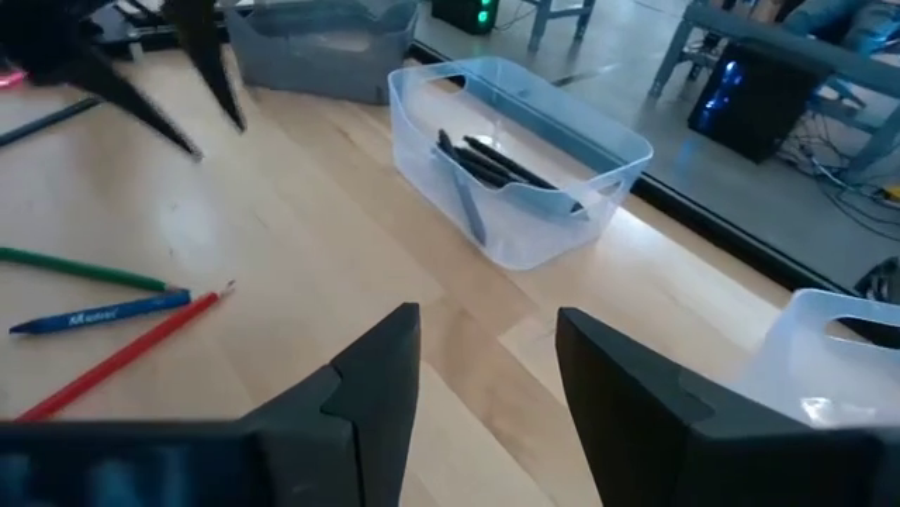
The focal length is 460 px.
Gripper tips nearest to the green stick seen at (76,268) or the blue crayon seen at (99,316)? The blue crayon.
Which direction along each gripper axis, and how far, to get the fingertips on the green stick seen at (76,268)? Left: 24.9 cm, down: 5.5 cm, forward: 17.2 cm.
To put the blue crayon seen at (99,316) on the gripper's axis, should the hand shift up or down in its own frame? Down.
